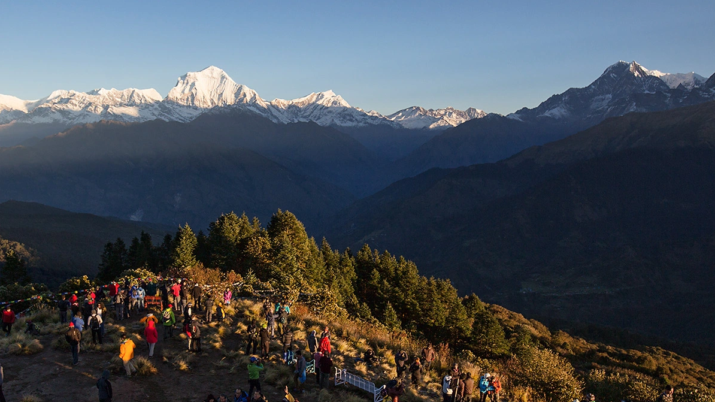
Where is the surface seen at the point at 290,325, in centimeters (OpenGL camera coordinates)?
(-322, -598, -2269)

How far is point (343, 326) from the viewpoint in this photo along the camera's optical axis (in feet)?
83.4

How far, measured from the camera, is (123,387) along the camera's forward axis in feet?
49.3

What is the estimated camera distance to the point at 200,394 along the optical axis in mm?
15232

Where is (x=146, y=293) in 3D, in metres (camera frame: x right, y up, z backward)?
(-10.93, -4.91, -24.11)

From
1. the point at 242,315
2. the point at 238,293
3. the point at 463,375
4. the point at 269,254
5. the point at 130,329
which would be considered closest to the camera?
the point at 463,375

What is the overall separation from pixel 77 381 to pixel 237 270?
1106 inches

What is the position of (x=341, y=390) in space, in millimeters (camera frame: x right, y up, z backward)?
(-619, -6823, -17077)

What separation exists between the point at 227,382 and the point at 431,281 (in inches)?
1586

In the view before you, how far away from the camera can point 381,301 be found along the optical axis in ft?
166

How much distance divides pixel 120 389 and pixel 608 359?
173ft

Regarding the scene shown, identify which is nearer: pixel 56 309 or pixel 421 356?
pixel 421 356

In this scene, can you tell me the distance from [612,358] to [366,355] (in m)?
45.0

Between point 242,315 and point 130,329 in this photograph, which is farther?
point 242,315

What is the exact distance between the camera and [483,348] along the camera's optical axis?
1768 inches

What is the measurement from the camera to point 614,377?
2982 cm

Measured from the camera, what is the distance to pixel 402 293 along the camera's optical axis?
163 feet

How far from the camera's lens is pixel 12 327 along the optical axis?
20632 millimetres

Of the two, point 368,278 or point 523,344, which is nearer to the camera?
point 523,344

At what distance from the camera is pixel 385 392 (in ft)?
54.5

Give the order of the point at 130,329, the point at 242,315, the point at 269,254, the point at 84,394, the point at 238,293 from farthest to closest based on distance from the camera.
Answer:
the point at 269,254 → the point at 238,293 → the point at 242,315 → the point at 130,329 → the point at 84,394

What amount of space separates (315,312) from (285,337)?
9.38m

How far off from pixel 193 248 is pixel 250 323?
31348 millimetres
